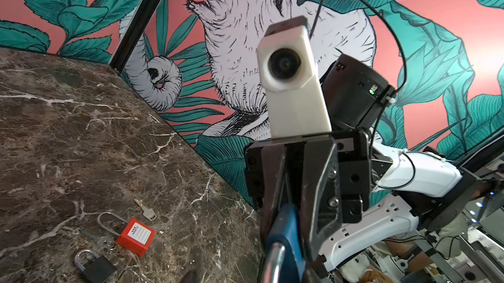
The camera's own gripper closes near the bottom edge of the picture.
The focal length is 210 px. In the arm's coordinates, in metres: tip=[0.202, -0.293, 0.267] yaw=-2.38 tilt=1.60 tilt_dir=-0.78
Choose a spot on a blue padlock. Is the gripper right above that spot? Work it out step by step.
Blue padlock: pixel (285, 239)
Where the gripper would land: (245, 282)
Gap right in the picture ≈ 0.003 m
Gap up in the picture ≈ 0.006 m
Picture right, in the arm's axes = (cos(yaw), sin(yaw)) = (cos(-2.38), sin(-2.38)) = (-0.724, -0.690)
Picture up, in the arm's axes = (-sin(yaw), cos(yaw)) = (0.690, -0.724)
Move = gap right * picture right + gap up * picture up = 0.003 * (-0.724, -0.690) + 0.006 * (0.690, -0.724) = (0.002, -0.006) m
New position = tip + move = (0.202, -0.293) + (0.002, -0.006) = (0.204, -0.299) m
Distance to move = sqrt(0.002^2 + (-0.006)^2) = 0.006 m
Lined up (within 0.02 m)? 0.006 < 0.02, so yes
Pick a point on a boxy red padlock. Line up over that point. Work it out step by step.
Boxy red padlock: pixel (135, 237)
Where the gripper would land: (245, 282)
Gap right in the picture ≈ -0.036 m
Gap up in the picture ≈ 0.193 m
Picture right, in the arm's axes = (cos(yaw), sin(yaw)) = (cos(-2.38), sin(-2.38)) = (-0.724, -0.690)
Picture up, in the arm's axes = (-sin(yaw), cos(yaw)) = (0.690, -0.724)
Move = gap right * picture right + gap up * picture up = -0.036 * (-0.724, -0.690) + 0.193 * (0.690, -0.724) = (0.159, -0.115) m
New position = tip + move = (0.202, -0.293) + (0.159, -0.115) = (0.361, -0.408) m
Distance to move = sqrt(0.159^2 + (-0.115)^2) = 0.196 m
Lined up before moving (within 0.02 m)? 0.196 >= 0.02, so no
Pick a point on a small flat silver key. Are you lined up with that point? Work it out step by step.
Small flat silver key: pixel (146, 210)
Where the gripper would land: (245, 282)
Gap right in the picture ≈ -0.044 m
Gap up in the picture ≈ 0.268 m
Picture right, in the arm's axes = (cos(yaw), sin(yaw)) = (cos(-2.38), sin(-2.38)) = (-0.724, -0.690)
Picture up, in the arm's axes = (-sin(yaw), cos(yaw)) = (0.690, -0.724)
Move = gap right * picture right + gap up * picture up = -0.044 * (-0.724, -0.690) + 0.268 * (0.690, -0.724) = (0.217, -0.164) m
New position = tip + move = (0.202, -0.293) + (0.217, -0.164) = (0.419, -0.457) m
Distance to move = sqrt(0.217^2 + (-0.164)^2) = 0.272 m
Lined up (within 0.02 m)? 0.272 >= 0.02, so no
